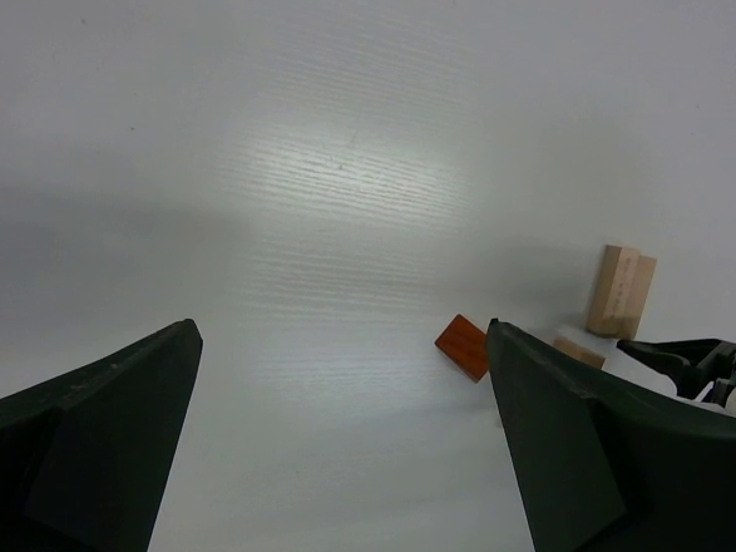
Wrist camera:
From the viewpoint of this photo, the spot at pixel <520, 128> is 35.0 cm away.
Relative to the camera, the spot at pixel <13, 369> sits at a depth of 25.6 cm.
Seen from the camera, the spot at pixel <577, 187> lies at a depth of 38.6 cm.
The spot at pixel <483, 343> is at a depth of 36.1 cm.
The 3D distance between the spot at pixel <520, 128> and the spot at pixel <577, 187> comes to 7.5 cm.
The nearer to the camera, of the spot at pixel <556, 387> and the spot at pixel <579, 280>, is the spot at pixel <556, 387>.
